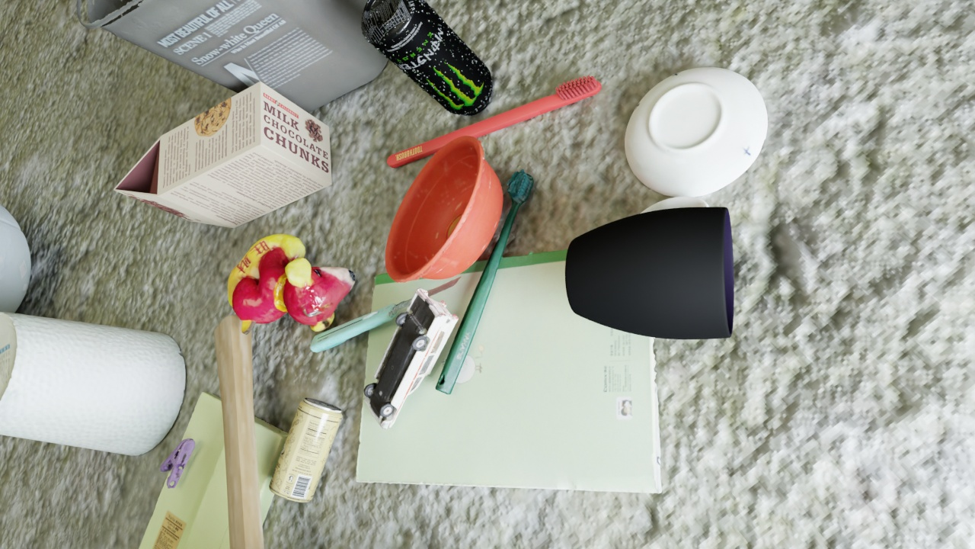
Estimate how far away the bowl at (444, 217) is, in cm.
56.5
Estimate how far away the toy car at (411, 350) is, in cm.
55.6
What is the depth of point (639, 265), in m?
0.427
